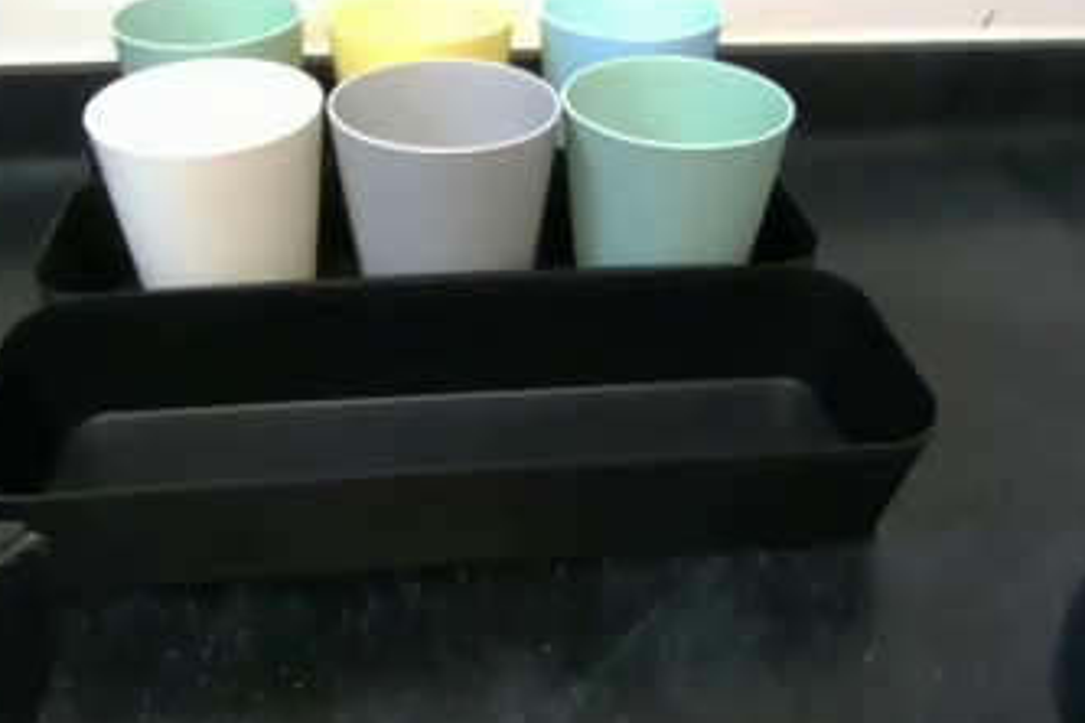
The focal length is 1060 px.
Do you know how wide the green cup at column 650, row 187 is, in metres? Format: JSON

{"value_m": 0.066}

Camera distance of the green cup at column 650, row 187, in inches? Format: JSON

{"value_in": 13.0}

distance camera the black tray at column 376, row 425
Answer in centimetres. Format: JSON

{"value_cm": 33.8}

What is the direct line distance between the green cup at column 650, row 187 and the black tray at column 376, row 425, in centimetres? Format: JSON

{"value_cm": 11.5}

